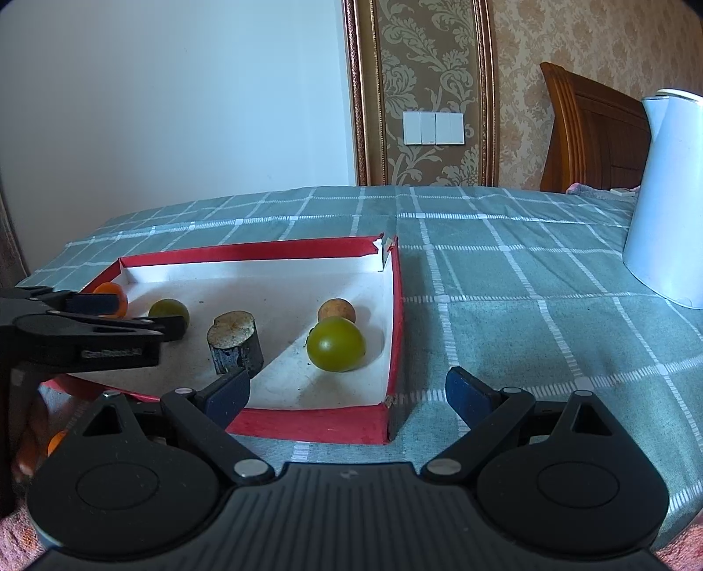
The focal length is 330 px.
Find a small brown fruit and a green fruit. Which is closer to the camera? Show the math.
Small brown fruit: pixel (333, 308), depth ≈ 22.7 cm
Green fruit: pixel (335, 341), depth ≈ 19.0 cm
Compare the depths: 19.0 < 22.7
Closer: green fruit
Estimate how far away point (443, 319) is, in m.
0.25
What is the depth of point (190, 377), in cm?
20.7
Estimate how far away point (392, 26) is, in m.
0.60
